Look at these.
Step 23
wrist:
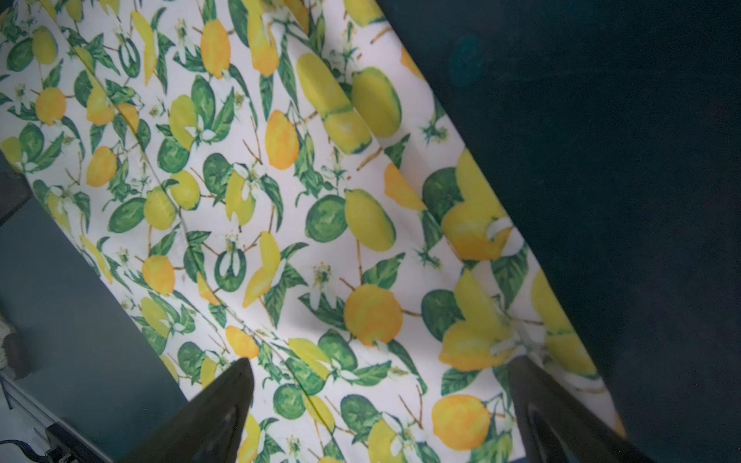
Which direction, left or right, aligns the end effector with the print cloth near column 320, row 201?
left
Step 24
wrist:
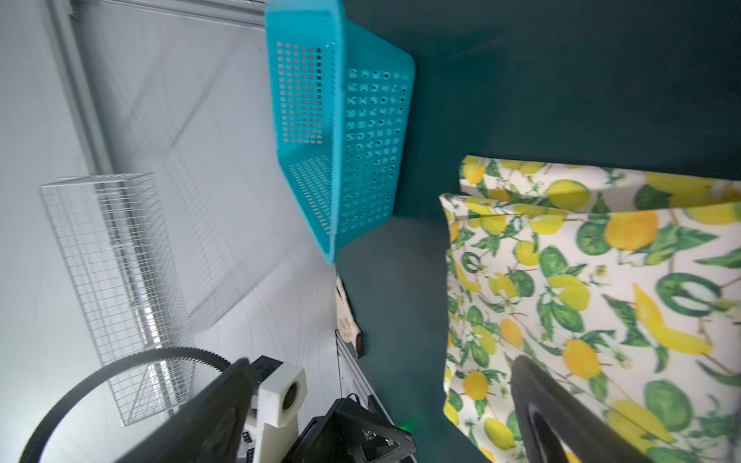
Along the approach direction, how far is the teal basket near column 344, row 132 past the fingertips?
0.192 meters
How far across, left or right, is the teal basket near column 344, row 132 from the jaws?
left 0.029 meters
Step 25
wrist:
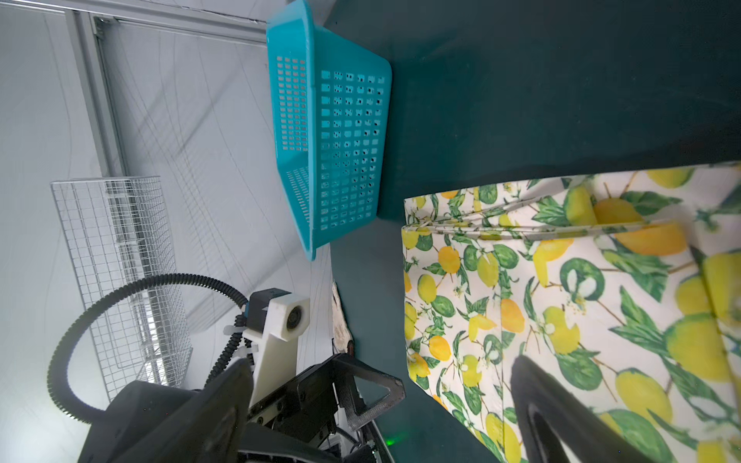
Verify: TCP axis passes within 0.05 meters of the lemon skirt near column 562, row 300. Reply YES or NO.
NO
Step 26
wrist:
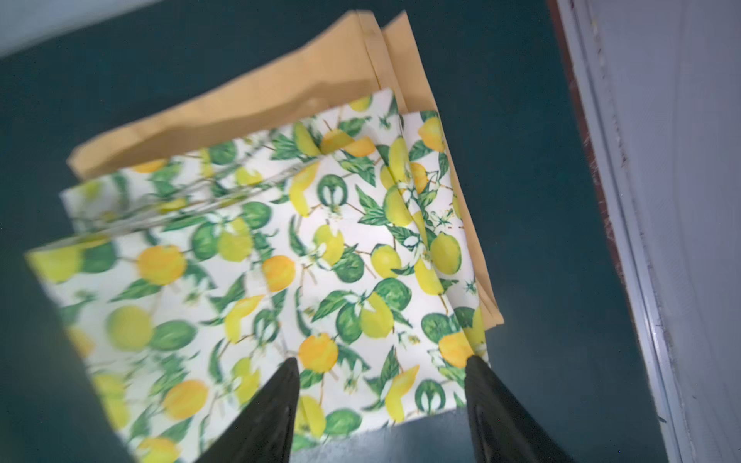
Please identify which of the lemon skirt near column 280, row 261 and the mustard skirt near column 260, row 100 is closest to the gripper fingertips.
the lemon skirt
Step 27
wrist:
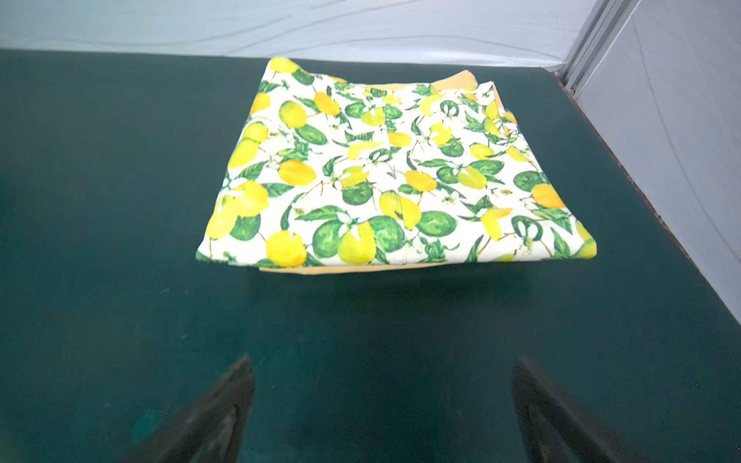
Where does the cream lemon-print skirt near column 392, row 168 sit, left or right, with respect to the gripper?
right
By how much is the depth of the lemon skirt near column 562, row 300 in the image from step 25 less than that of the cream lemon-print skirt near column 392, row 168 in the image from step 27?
0.056 meters
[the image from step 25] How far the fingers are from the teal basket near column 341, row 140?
0.240 meters
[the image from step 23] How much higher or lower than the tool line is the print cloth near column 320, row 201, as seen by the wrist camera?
up 0.048 meters
